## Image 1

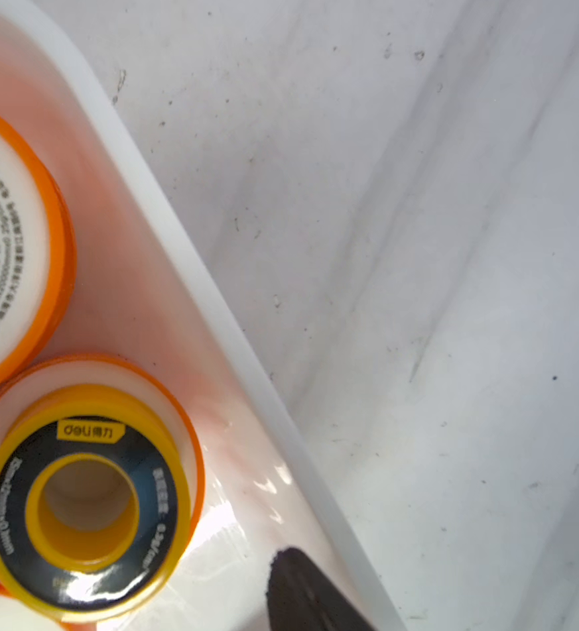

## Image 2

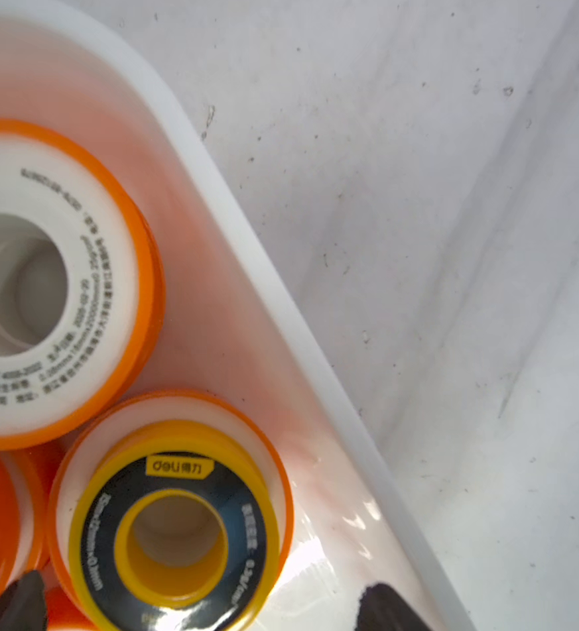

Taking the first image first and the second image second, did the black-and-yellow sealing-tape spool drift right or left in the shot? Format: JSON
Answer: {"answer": "right"}
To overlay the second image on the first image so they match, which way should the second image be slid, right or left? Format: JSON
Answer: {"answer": "left"}
